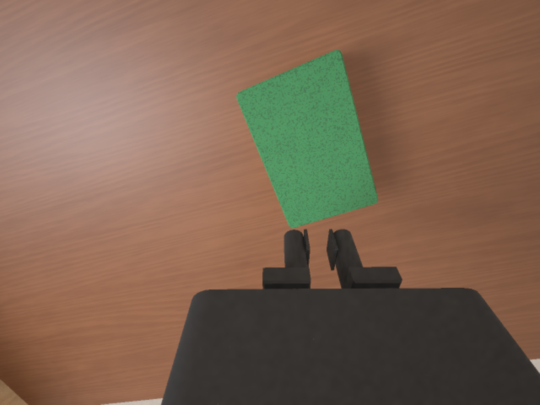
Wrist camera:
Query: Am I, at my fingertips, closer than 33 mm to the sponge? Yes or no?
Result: No
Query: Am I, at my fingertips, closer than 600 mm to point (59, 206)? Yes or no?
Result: Yes
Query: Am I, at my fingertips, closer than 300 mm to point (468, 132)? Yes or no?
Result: Yes
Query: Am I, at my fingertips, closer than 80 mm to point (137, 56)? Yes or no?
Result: No
